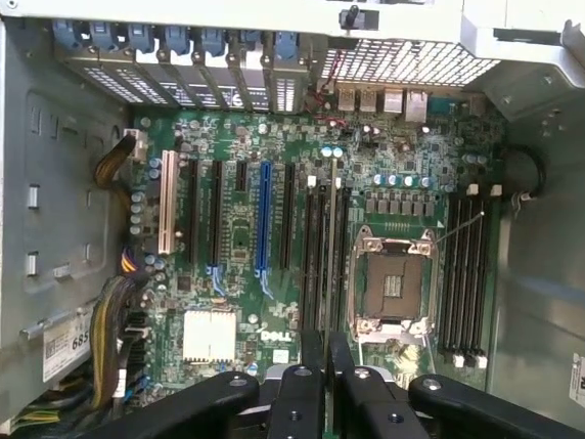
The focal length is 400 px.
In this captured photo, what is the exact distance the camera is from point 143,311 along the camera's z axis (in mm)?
349

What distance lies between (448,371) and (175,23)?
0.34 m

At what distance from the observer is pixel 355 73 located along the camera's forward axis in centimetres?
28.0

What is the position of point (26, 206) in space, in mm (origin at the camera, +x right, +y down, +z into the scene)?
(-148, -7, 220)

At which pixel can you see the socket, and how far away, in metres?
[392,287], 0.353 metres

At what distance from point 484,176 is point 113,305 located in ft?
1.04

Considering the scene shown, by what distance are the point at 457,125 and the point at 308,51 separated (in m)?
0.18

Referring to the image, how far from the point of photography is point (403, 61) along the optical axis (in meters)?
0.25

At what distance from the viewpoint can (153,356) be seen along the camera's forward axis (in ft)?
1.15

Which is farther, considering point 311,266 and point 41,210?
point 311,266

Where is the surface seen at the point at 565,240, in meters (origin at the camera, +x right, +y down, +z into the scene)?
(0.194, 0.015, 0.285)

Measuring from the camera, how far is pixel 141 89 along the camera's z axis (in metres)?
0.29

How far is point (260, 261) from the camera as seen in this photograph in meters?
0.34

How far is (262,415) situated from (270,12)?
178mm

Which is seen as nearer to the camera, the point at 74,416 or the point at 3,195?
the point at 3,195

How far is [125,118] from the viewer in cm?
34.5

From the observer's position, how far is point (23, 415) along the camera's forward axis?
27.3cm

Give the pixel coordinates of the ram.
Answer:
(331,248)

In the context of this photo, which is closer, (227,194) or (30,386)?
(30,386)
